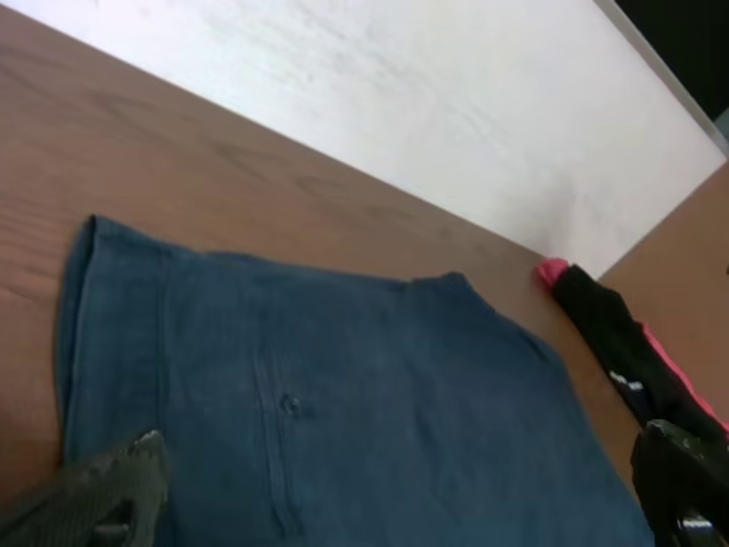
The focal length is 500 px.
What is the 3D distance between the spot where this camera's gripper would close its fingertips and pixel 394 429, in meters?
0.28

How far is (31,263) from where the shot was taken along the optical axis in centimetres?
29.1

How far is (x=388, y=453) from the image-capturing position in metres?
0.34

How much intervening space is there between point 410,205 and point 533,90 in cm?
23.9

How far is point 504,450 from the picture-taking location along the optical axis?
1.370 ft

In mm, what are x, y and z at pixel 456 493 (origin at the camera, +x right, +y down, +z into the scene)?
(67, 159, 352)

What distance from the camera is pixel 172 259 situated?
34.3 centimetres

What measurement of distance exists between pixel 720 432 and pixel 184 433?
2.556 feet

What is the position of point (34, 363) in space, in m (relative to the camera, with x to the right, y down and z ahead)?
(-0.161, 0.044, 0.251)

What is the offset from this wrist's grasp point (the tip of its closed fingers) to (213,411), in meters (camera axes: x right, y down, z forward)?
(-0.090, 0.043, 0.188)

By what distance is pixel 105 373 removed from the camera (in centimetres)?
26.0

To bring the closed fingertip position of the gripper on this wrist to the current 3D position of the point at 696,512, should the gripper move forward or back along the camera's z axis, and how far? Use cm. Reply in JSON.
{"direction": "back", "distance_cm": 2.4}

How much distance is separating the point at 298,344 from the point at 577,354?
1.614 feet

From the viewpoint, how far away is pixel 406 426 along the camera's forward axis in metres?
0.37

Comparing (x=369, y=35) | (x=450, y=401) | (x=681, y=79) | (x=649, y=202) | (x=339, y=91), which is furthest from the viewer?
(x=649, y=202)

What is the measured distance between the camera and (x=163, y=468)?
0.10 meters

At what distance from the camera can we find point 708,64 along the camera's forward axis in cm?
77.8

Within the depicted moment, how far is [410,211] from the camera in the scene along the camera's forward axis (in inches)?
27.67

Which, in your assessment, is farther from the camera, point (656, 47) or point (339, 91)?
point (656, 47)

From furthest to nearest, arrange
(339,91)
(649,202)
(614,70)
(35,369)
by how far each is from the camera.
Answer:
(649,202) > (614,70) > (339,91) > (35,369)

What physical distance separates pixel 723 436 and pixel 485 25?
27.03 inches

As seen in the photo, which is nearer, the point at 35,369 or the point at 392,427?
the point at 35,369

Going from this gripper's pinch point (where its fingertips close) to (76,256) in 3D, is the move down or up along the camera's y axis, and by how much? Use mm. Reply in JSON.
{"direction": "up", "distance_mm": 44}

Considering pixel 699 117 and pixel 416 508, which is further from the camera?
pixel 699 117

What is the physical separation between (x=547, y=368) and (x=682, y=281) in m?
0.54

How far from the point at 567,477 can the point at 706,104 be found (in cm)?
75.9

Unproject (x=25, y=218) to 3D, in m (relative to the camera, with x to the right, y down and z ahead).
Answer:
(-0.204, -0.033, 0.311)
